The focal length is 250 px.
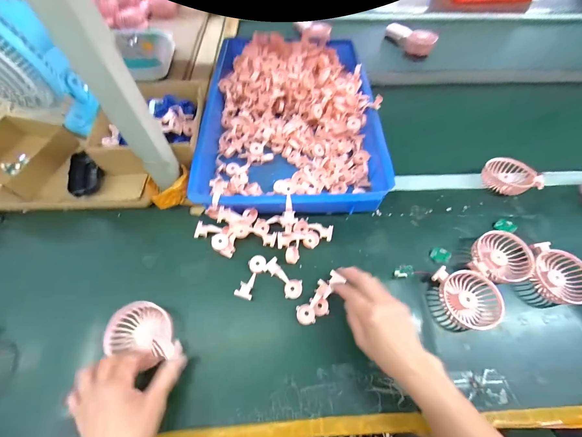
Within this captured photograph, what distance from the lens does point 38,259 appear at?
1.516 feet

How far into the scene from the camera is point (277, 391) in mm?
371

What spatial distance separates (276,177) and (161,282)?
0.992 feet

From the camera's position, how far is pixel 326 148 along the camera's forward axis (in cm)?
56.3

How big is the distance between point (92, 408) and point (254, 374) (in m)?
0.200

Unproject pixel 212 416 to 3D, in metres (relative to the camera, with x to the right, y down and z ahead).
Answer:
(-0.112, 0.280, 0.357)

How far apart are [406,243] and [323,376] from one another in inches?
10.70

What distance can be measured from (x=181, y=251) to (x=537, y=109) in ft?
5.527

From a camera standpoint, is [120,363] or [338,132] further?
[338,132]

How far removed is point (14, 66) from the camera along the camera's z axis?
1.220ft

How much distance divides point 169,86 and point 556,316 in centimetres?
87.9

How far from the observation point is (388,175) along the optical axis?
461mm

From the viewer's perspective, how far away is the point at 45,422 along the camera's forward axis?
0.418 m

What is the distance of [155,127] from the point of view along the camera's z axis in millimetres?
399

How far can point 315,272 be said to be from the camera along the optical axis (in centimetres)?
45.5

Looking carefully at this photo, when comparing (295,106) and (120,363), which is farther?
(295,106)

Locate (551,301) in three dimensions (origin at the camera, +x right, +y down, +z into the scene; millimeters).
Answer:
(442, 141, 427)

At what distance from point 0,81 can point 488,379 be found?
86.4 cm

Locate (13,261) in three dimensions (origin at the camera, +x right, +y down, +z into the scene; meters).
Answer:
(-0.505, 0.079, 0.458)

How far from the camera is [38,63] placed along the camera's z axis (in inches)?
15.26

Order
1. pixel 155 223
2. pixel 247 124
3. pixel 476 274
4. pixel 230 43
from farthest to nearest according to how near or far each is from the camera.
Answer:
pixel 230 43 → pixel 247 124 → pixel 155 223 → pixel 476 274

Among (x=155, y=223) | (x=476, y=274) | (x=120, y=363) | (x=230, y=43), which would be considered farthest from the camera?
(x=230, y=43)

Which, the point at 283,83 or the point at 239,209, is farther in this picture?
the point at 283,83
